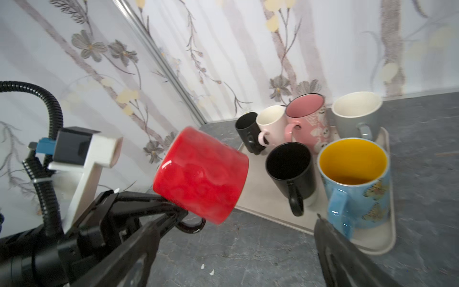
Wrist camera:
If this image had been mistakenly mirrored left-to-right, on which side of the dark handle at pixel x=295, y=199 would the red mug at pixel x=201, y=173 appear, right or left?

right

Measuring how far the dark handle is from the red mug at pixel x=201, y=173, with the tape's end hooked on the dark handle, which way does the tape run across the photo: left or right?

left

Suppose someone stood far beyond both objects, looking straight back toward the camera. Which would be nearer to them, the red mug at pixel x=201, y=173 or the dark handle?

the dark handle

